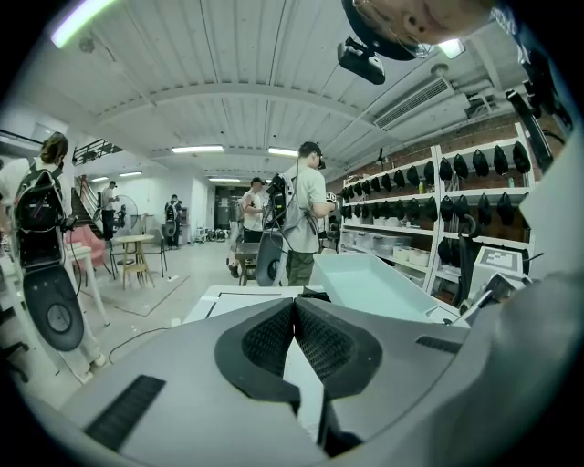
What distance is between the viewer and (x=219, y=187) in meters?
5.09

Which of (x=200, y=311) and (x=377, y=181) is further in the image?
(x=377, y=181)

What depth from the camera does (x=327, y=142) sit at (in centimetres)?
318.5

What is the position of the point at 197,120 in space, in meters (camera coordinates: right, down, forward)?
(-2.026, -2.349, 2.096)

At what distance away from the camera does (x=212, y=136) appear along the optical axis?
2.79m

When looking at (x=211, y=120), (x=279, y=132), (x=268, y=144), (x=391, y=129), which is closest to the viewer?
(x=391, y=129)

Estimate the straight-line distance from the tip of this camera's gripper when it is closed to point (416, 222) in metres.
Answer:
2.28

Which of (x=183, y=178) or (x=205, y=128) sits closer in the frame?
(x=205, y=128)

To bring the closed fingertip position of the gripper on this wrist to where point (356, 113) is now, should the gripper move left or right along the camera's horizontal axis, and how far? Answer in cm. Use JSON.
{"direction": "right", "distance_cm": 108.4}

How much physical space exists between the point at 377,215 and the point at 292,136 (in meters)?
2.68

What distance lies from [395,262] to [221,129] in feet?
14.34

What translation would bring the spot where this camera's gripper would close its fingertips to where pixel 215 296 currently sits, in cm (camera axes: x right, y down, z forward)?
(-26.8, 16.9, 29.2)

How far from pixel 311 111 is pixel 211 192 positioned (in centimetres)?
497.5

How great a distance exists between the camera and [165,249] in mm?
3668

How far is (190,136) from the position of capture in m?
2.60

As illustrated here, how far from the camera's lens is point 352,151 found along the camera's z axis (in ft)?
11.49

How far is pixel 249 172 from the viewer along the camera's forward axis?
16.770 feet

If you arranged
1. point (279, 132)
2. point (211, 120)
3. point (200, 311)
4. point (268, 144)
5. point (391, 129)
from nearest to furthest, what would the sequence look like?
point (200, 311) → point (391, 129) → point (211, 120) → point (279, 132) → point (268, 144)

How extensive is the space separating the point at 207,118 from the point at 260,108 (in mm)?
1158

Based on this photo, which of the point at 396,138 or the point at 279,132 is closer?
the point at 396,138

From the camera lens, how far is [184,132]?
2.39 metres

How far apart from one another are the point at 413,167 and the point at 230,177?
558.4 cm

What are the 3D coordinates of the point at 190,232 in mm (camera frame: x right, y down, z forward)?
(-3886, 40, 4509)

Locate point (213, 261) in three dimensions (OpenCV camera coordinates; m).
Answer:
(-2.069, 0.795, 3.279)

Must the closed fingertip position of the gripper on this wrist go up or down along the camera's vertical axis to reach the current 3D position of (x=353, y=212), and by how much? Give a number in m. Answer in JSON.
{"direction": "up", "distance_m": 0.445}

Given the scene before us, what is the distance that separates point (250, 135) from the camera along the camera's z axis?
2.95 meters

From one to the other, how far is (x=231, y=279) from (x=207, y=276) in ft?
1.71
